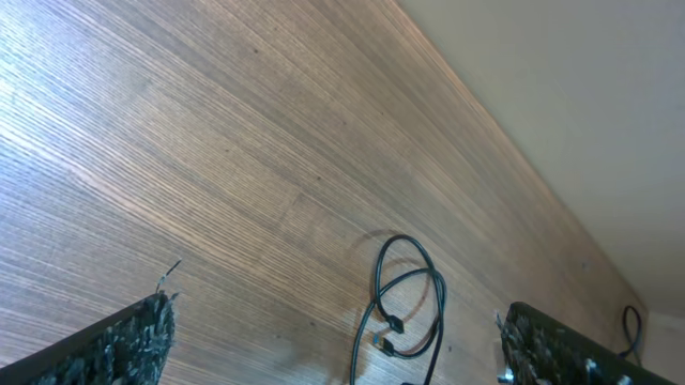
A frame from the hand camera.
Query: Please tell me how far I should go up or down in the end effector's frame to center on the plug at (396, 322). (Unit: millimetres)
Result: Move 251 millimetres down.
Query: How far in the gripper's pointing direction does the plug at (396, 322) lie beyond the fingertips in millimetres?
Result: Close to 236 millimetres.
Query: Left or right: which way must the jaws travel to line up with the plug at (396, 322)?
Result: Right, I think.
